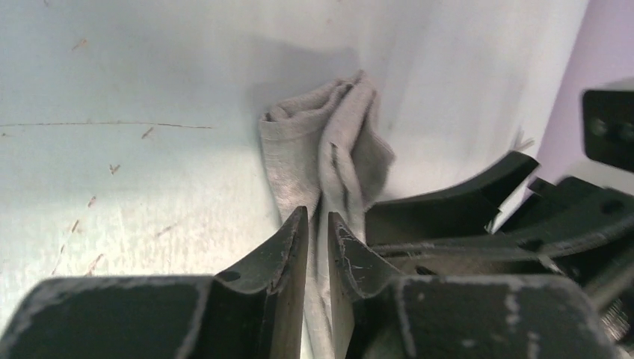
Operator: Where along the depth axis is point x=162, y=190, counting from the camera? No need to be exact.
Robot: It's 0.15 metres away.
Operator: what is distance of point x=179, y=149 to the camera
No need to be exact.
Robot: 0.15 metres from the camera.
Operator: Please compute the straight-line distance between point x=173, y=123 and point x=137, y=155. No need to be exact.
Robot: About 0.02 metres.
